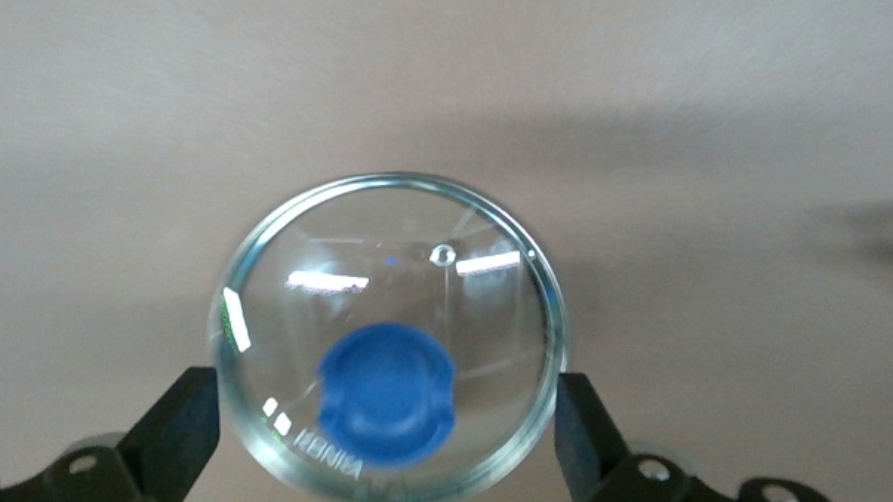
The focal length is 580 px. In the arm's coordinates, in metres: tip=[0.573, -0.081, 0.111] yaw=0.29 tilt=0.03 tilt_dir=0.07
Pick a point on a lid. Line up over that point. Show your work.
Lid: pixel (387, 325)
Spot straight below the gripper: (392, 328)
Offset right in the picture ~ -0.002 m
Offset up in the picture ~ 0.001 m
Picture right, in the arm's axes = (cos(yaw), sin(yaw)) = (cos(0.29), sin(0.29)) = (0.958, 0.286)
Picture up, in the arm's axes = (-sin(yaw), cos(yaw)) = (-0.286, 0.958)
Move = offset right * picture right + offset up * picture up = -0.002 * (0.958, 0.286) + 0.001 * (-0.286, 0.958) = (-0.002, 0.000) m
Goal = tip + move = (0.573, -0.081) + (-0.002, 0.000) = (0.571, -0.081) m
Distance to move = sqrt((-0.002)**2 + 0.000**2) = 0.002 m
Lined up to begin with (within 0.02 m)? 0.002 < 0.02, so yes
